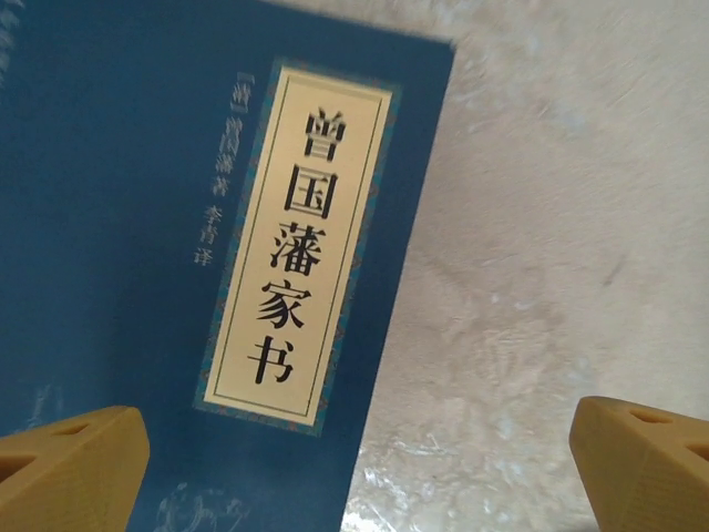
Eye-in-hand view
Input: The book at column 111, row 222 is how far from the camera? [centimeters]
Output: 11.1 centimeters
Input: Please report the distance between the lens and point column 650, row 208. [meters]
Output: 0.144 meters
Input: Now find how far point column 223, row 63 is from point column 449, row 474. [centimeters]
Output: 13.8 centimeters
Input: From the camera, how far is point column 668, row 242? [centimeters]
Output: 14.6 centimeters
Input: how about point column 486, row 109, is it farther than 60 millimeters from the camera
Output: Yes
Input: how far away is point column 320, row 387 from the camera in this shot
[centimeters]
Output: 11.8 centimeters
